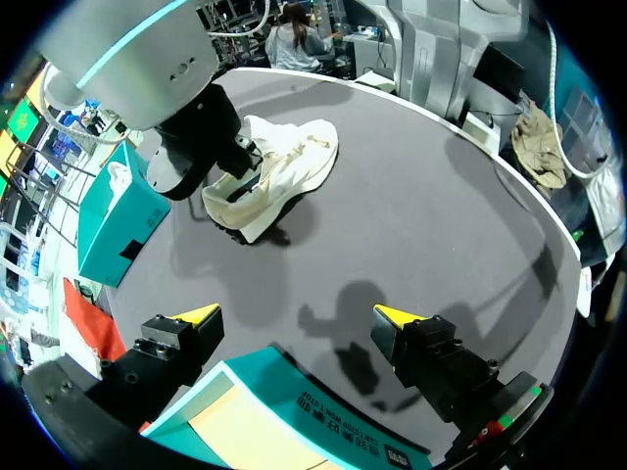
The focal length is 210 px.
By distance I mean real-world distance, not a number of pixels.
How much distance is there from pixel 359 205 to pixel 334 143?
0.127m

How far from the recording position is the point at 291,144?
0.305 metres

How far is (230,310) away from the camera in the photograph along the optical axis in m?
0.317

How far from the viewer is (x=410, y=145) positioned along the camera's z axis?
0.381 metres

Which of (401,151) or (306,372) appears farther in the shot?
(401,151)

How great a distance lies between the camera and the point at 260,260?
0.342 metres

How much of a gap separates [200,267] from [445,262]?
1.434 ft

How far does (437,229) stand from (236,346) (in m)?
0.389

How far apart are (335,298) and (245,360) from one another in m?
0.159

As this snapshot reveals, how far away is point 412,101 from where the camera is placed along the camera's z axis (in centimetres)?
62.6

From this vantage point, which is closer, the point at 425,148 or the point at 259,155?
the point at 259,155

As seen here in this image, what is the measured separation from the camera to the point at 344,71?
1.697 m

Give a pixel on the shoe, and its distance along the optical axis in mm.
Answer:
(278, 171), 302 mm

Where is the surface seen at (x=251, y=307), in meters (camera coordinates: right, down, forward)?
(-0.090, 0.119, 0.313)

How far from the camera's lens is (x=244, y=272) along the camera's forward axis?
13.33 inches

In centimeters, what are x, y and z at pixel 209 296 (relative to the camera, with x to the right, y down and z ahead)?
(-17.6, 11.1, 33.3)

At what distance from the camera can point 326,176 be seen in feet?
1.256

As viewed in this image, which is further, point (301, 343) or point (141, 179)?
point (141, 179)
